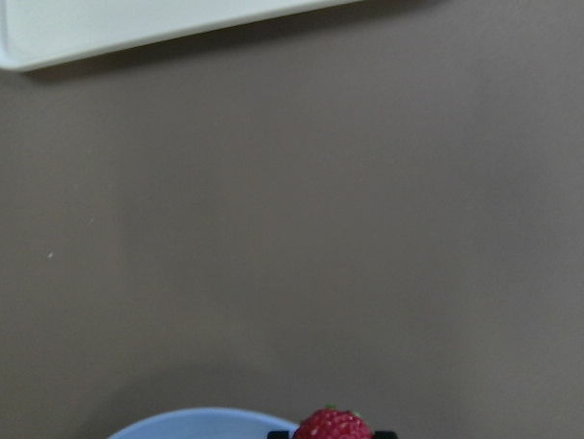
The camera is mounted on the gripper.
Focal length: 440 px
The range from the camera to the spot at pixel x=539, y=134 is 22.0cm.
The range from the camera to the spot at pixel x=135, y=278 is 26.1cm.
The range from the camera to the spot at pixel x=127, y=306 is 26.1cm.
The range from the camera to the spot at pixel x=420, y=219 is 23.0cm.
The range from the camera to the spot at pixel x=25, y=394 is 27.3cm.
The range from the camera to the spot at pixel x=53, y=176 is 27.9cm.
